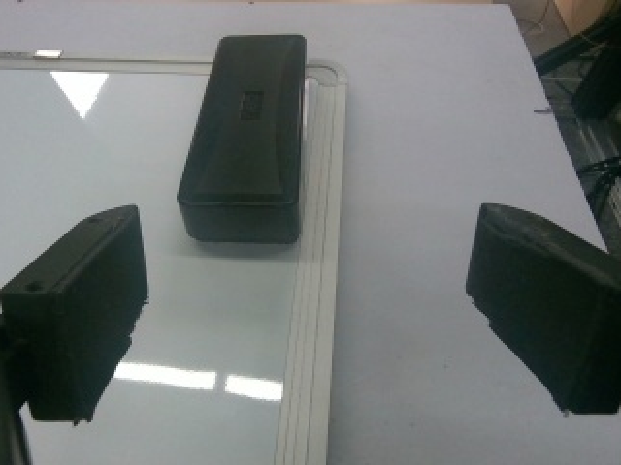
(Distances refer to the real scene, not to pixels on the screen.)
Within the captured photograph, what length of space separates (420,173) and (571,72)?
1.498 meters

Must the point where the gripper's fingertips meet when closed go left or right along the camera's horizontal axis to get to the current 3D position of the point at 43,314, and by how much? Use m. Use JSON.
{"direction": "left", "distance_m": 0.041}

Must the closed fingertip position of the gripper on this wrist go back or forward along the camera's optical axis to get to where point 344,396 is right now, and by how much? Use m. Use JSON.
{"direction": "forward", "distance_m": 0.047}

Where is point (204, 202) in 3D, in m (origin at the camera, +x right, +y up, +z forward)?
(-0.043, 0.012, 0.168)

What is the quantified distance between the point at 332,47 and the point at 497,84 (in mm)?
111

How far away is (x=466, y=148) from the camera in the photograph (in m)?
0.241

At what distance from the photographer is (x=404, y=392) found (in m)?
0.162

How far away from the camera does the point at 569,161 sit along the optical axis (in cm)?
23.6

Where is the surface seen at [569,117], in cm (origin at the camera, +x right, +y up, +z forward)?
(76.1, 34.1, 130.2)

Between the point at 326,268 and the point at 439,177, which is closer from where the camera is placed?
the point at 326,268

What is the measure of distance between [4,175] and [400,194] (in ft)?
0.695

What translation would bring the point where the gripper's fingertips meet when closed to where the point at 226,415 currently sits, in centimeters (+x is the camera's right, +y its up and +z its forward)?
(-3.0, -6.0, 3.7)

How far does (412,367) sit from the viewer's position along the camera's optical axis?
0.168 metres

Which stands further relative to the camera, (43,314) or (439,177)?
(439,177)

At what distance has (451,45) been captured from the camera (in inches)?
11.82

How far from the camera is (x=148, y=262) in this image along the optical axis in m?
0.187

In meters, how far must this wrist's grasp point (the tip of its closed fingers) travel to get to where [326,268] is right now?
0.070

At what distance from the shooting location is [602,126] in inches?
49.97

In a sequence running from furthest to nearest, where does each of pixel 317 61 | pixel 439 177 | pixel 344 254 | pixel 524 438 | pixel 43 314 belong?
pixel 317 61, pixel 439 177, pixel 344 254, pixel 524 438, pixel 43 314

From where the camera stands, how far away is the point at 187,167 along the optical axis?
17.7 centimetres

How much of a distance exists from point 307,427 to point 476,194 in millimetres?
142

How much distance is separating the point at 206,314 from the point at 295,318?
0.122ft

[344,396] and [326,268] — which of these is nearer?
[344,396]

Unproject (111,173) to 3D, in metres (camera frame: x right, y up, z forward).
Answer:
(-0.106, 0.032, 0.217)

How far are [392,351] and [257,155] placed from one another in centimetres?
9.9

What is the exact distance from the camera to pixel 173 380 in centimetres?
15.6

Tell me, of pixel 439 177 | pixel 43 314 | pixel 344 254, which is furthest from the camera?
pixel 439 177
